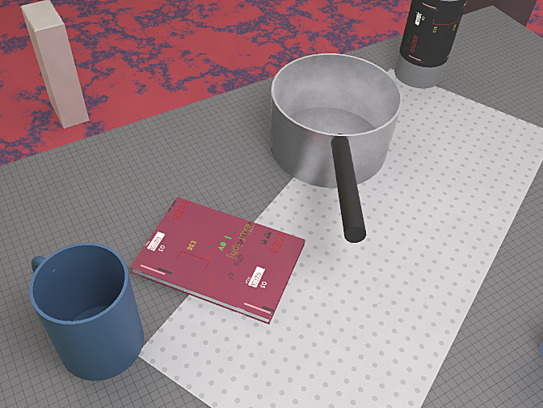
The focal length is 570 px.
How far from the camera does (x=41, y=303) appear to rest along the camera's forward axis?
20.97 inches

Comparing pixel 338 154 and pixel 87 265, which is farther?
pixel 338 154

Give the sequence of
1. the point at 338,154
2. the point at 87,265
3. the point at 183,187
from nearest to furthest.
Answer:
the point at 87,265 < the point at 338,154 < the point at 183,187

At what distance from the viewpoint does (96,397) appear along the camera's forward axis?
0.56 meters

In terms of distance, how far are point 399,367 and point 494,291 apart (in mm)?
158

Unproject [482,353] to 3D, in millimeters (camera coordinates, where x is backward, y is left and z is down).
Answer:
(-617, -226, 160)

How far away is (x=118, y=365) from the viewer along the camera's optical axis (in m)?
0.57

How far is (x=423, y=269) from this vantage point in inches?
26.86

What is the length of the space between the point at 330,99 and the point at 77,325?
514 millimetres

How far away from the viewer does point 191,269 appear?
25.69 inches

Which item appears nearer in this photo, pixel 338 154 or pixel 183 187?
pixel 338 154

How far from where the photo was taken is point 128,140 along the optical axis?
0.81 m

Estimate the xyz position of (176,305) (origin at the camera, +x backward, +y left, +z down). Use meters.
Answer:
(-0.637, 0.106, 0.113)

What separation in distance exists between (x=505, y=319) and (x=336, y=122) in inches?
14.09

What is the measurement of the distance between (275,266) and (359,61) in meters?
0.32

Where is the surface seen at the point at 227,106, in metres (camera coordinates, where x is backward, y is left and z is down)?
(-0.866, 0.067, -0.148)

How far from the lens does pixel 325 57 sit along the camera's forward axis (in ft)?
2.62

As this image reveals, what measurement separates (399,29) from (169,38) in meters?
1.09

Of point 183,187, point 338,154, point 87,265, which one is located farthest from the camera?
point 183,187

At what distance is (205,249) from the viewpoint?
26.46 inches

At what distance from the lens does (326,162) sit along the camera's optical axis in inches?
28.53

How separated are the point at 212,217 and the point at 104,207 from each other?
0.14 metres
